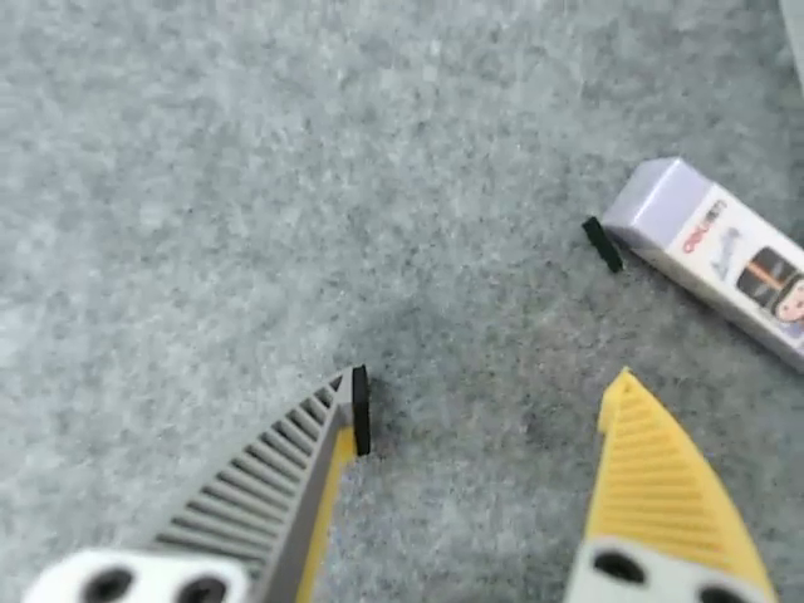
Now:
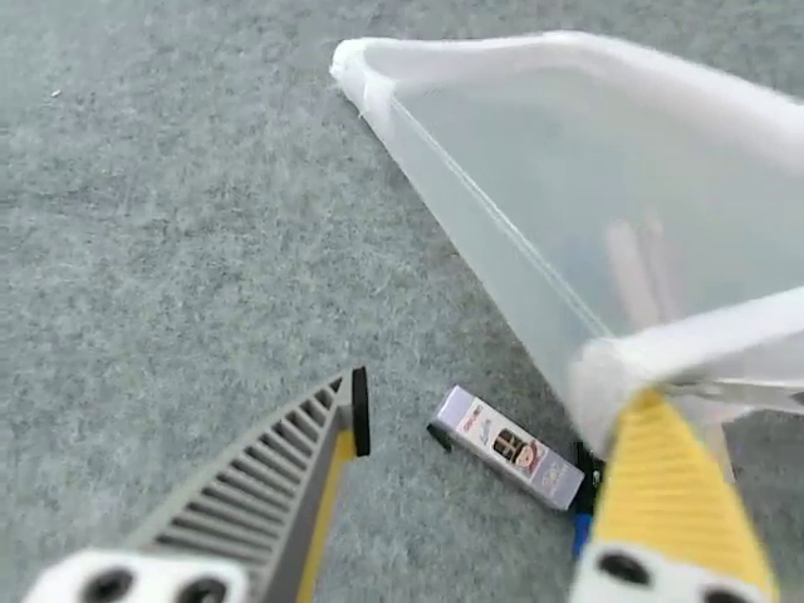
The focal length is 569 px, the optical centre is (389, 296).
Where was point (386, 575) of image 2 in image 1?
[486, 460]
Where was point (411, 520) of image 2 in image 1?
[535, 380]
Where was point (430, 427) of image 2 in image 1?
[590, 227]
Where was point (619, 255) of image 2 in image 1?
out of view
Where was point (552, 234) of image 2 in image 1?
out of view
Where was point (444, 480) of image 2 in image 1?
[601, 318]
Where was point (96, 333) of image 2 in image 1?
out of view
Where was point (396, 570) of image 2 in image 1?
[503, 454]
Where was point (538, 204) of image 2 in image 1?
out of view
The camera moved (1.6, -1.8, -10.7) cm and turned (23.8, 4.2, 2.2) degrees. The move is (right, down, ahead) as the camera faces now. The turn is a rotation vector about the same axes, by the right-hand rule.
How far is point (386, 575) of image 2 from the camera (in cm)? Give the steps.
Match in image 1: (486, 460)
Lens distortion: small
Without the rotation = (486, 460) rotated by (-23.8, -4.2, -2.2) degrees = (474, 763)
Disparity in y = 763 - 575 = 188 px
Pixels from centre = 763 - 296 = 467 px
Depth = (focal length × move down - pixels from centre × move ahead) / disparity = (569 × (-1.8) - 467 × (-10.7)) / 188 = (-1024.2 - (-4996.9)) / 188 = 3972.7 / 188 = 21.1 cm
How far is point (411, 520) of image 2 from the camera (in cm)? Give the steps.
Match in image 1: (535, 380)
Lens distortion: small
Without the rotation = (535, 380) rotated by (-23.8, -4.2, -2.2) degrees = (519, 644)
Disparity in y = 644 - 520 = 124 px
Pixels from centre = 644 - 296 = 348 px
Depth = (focal length × move down - pixels from centre × move ahead) / disparity = (569 × (-1.8) - 348 × (-10.7)) / 124 = (-1024.2 - (-3723.6)) / 124 = 2699.4 / 124 = 21.8 cm
